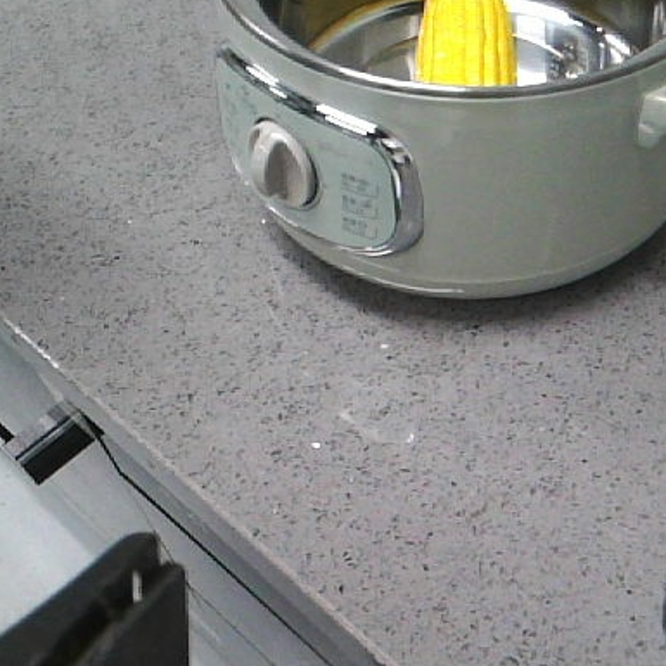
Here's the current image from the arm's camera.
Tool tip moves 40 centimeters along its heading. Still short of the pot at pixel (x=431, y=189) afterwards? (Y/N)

N.

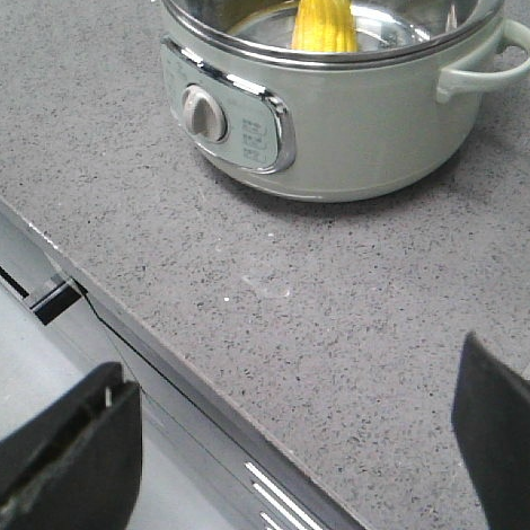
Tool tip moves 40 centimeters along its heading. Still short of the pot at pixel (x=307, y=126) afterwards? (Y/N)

N.

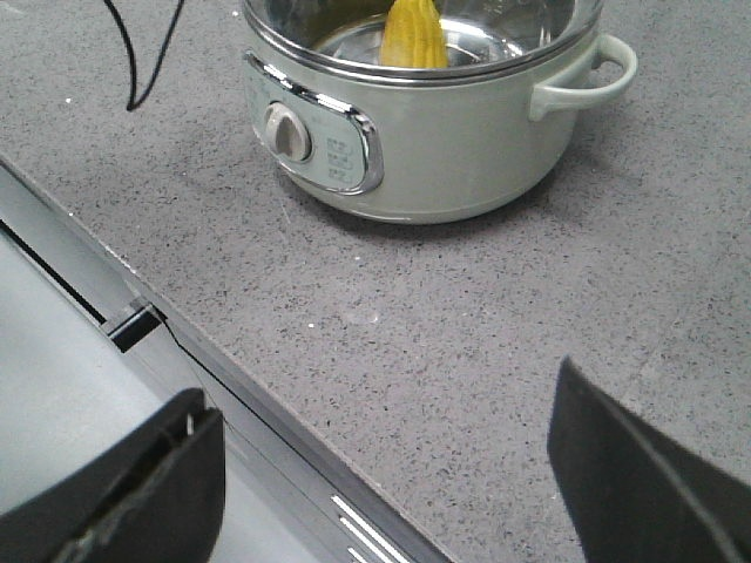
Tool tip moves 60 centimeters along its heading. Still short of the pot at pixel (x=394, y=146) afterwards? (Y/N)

N.

